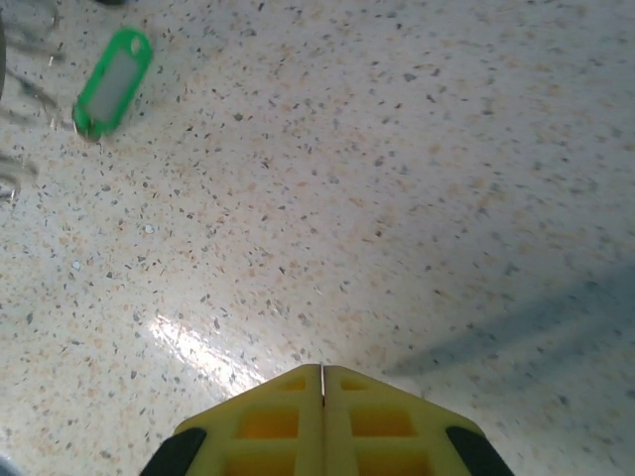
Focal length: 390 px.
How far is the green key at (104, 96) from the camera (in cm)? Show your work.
Actual span ≈ 5.4 cm
Opposite edges: (84, 137), (139, 31)
Apparent span = √((139 − 84)² + (137 − 31)²) = 119 px
Distance = focal length × actual span / apparent span = 390 × 5.4 / 119 = 17.7 cm
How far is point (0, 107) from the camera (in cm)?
19.3
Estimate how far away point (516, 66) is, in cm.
13.9
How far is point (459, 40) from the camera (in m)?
0.14
